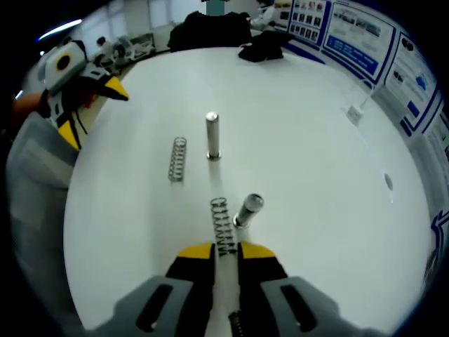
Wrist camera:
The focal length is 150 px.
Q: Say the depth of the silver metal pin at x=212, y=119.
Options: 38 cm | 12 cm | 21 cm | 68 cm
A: 12 cm
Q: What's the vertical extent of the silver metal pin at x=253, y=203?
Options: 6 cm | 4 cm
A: 6 cm
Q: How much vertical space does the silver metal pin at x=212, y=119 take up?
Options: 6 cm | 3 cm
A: 6 cm
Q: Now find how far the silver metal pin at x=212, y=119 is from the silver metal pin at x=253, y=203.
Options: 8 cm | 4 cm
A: 8 cm
